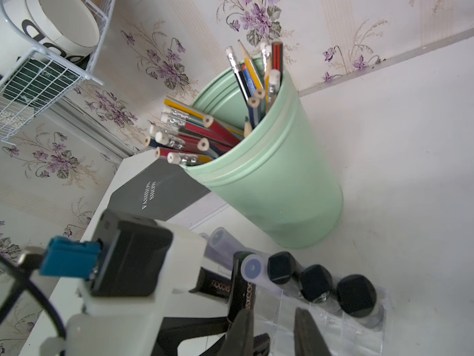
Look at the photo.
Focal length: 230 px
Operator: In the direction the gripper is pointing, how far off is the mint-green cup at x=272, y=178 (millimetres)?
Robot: 90 mm
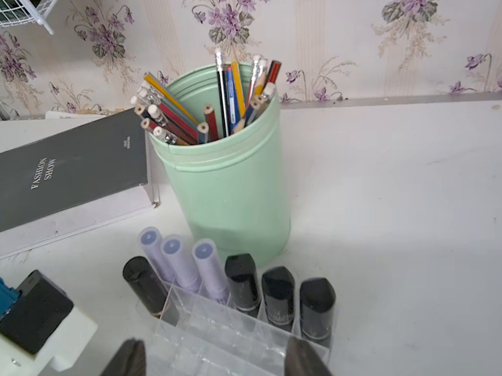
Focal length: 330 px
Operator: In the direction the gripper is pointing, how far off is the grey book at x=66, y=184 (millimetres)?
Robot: 292 mm
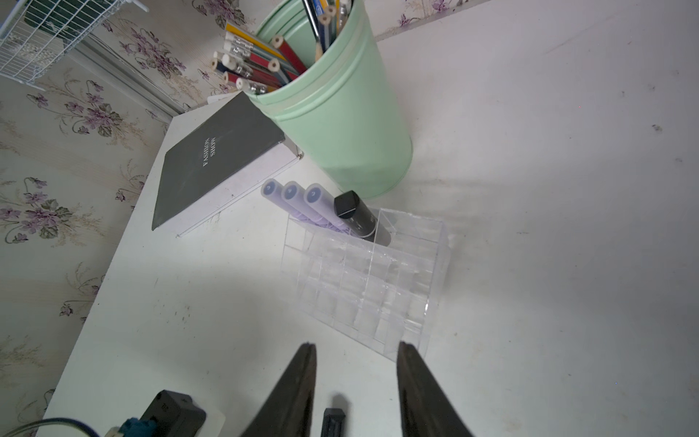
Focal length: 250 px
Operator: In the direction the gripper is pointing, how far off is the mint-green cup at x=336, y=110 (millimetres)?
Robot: 127 mm
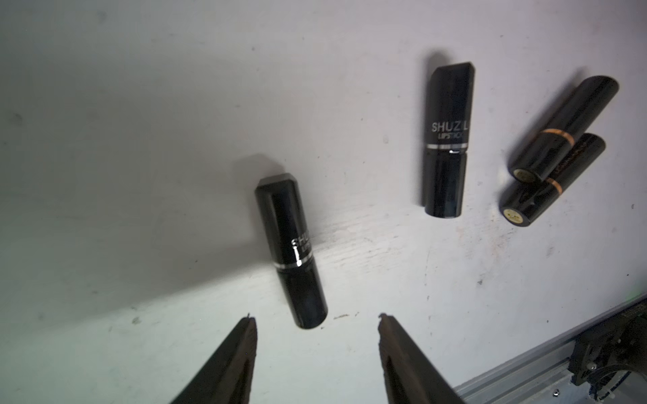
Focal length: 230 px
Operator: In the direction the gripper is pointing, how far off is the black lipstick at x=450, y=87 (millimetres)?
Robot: 61 mm
